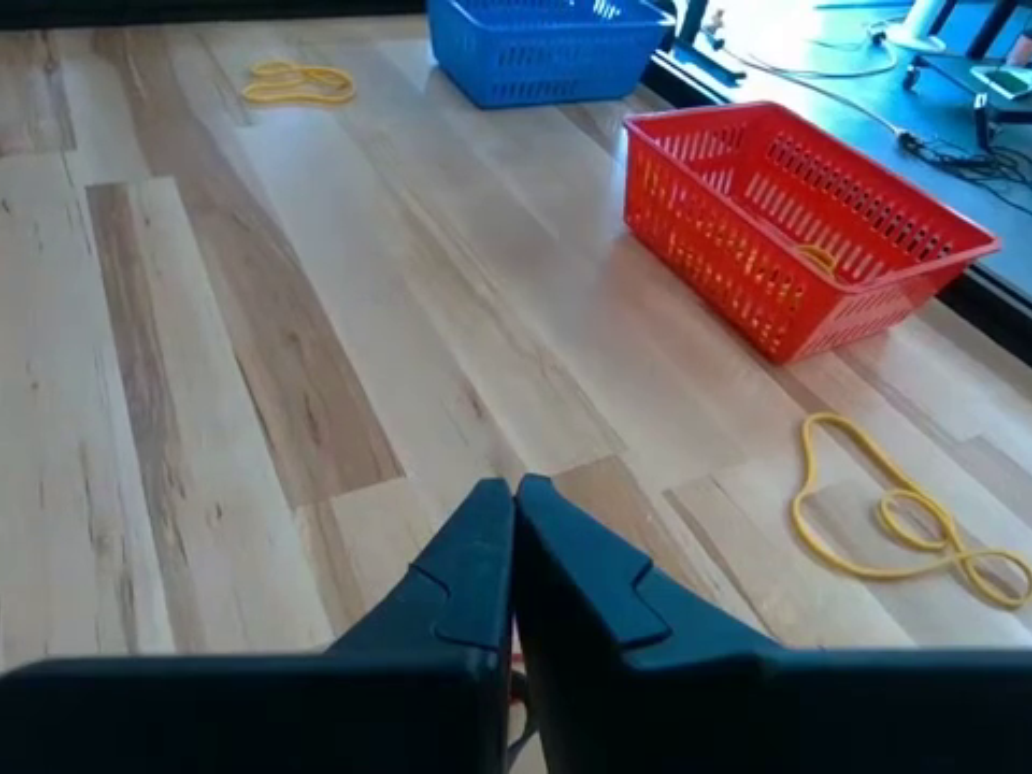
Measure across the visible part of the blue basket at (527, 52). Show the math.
Actual size ≈ 15.4 cm
Edges: (435, 53), (652, 53)
Size in pixels = 652 - 435 = 217 px
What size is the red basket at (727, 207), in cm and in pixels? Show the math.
Actual size ≈ 15.5 cm
Edges: (631, 142), (907, 313)
Size in pixels = √((907 - 631)² + (313 - 142)²) = 325 px
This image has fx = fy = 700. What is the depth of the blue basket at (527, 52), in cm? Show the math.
Distance = focal length · actual size / size in pixels = 700 · 15.4 / 217 = 49.7 cm
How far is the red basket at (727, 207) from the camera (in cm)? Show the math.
Distance = focal length · actual size / size in pixels = 700 · 15.5 / 325 = 33.4 cm
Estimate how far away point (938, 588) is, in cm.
24.9
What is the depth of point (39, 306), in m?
0.296
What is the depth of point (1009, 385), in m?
0.335
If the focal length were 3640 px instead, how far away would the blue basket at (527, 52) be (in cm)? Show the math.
Distance = focal length · actual size / size in pixels = 3640 · 15.4 / 217 = 258.3 cm
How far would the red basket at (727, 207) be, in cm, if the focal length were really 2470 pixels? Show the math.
Distance = focal length · actual size / size in pixels = 2470 · 15.5 / 325 = 117.8 cm
